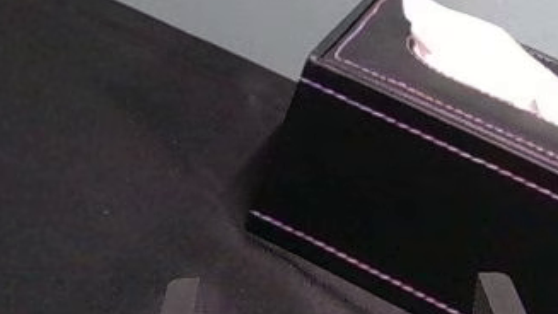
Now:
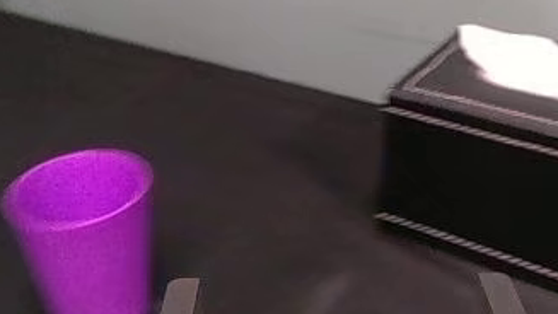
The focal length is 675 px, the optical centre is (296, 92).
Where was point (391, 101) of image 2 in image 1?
[310, 71]
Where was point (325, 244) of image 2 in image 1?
[177, 247]
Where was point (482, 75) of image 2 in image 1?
[422, 57]
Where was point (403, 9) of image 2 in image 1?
out of view
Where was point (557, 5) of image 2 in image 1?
out of view
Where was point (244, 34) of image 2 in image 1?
out of view
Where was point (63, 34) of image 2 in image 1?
out of view
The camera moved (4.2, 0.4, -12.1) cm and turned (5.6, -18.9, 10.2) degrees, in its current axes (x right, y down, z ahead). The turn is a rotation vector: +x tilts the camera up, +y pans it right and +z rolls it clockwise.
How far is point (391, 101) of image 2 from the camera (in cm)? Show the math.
Match in image 1: (310, 71)
Lens distortion: small
With the camera's turn undone = (310, 71) rotated by (-5.6, 18.9, -10.2) degrees = (544, 115)
Shift in x = 544 - 391 = 153 px
Pixels from centre = 544 - 296 = 248 px
Depth = (focal length * move right - pixels from centre * move ahead) / shift = (675 * 4.2 - 248 * (-12.1)) / 153 = (2835 - (-3000.8)) / 153 = 5835.8 / 153 = 38.1 cm
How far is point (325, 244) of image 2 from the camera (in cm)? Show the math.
Match in image 1: (177, 247)
Lens distortion: small
With the camera's turn undone = (177, 247) rotated by (-5.6, 18.9, -10.2) degrees = (437, 318)
Shift in x = 437 - 325 = 112 px
Pixels from centre = 437 - 296 = 141 px
Depth = (focal length * move right - pixels from centre * move ahead) / shift = (675 * 4.2 - 141 * (-12.1)) / 112 = (2835 - (-1706.1)) / 112 = 4541.1 / 112 = 40.5 cm
